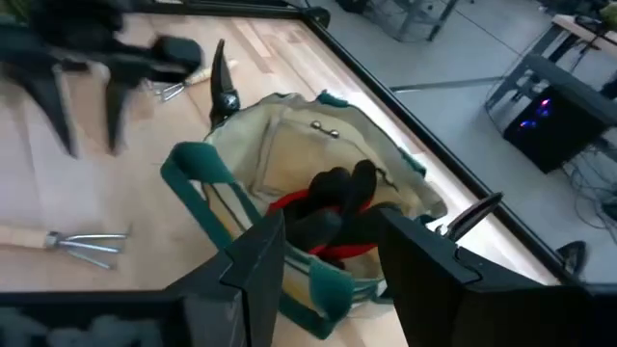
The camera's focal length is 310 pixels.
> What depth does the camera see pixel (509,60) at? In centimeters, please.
376.8 cm.
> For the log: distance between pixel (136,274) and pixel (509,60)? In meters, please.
4.582 m.
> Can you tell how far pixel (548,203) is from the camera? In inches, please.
82.0 in.
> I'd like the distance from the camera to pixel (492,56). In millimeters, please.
3703 mm.
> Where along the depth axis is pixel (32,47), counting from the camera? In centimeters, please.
21.1 cm.
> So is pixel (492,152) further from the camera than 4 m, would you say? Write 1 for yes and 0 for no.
0
